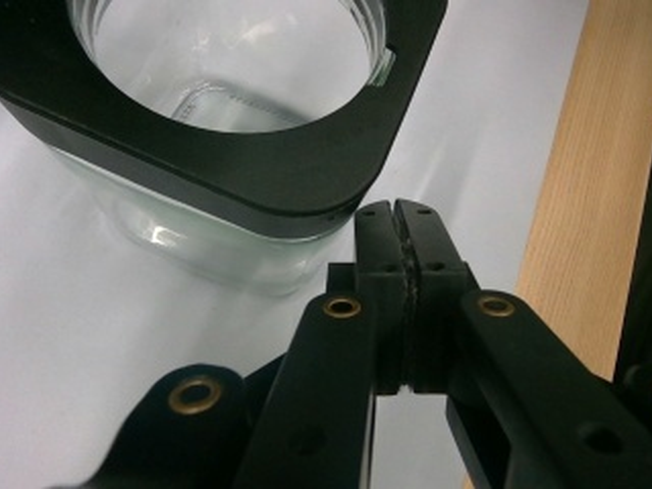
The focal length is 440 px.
The estimated depth of the spot at pixel 390,341 from the camera is 7.2 centimeters.
Seen from the camera, the spot at pixel 269,316 lies at a depth of 15.2 centimeters.
The camera is separated from the spot at pixel 430,68 by 19.8 centimeters.
The vector from the black collar at 235,172 to the spot at pixel 269,316 has a length of 8.6 centimeters.
The estimated depth of the black collar at 235,172 from the camera is 7.4 centimeters.
Out of the spot at pixel 86,386 and the spot at pixel 642,188, closest to the camera is the spot at pixel 86,386.
Of the spot at pixel 147,302 and the spot at pixel 66,113, the one sitting further away is the spot at pixel 147,302.
